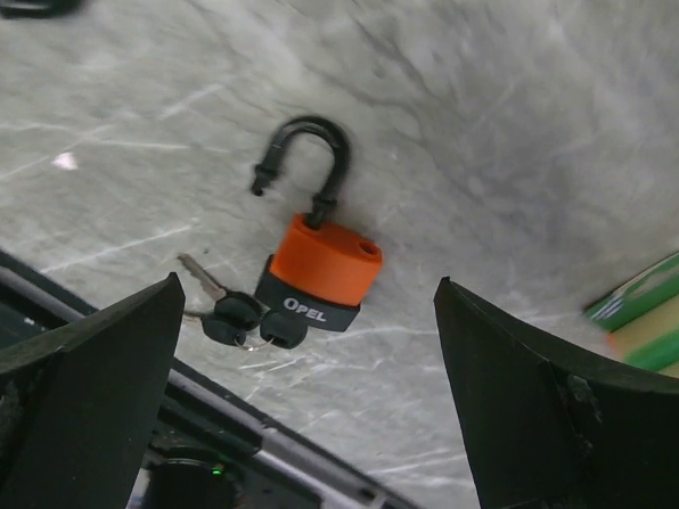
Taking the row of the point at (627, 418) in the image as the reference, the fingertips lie above it.
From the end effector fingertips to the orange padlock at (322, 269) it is 4 centimeters.
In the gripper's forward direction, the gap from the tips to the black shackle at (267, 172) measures 5 centimeters.
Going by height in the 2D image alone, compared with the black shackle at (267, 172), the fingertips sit lower.
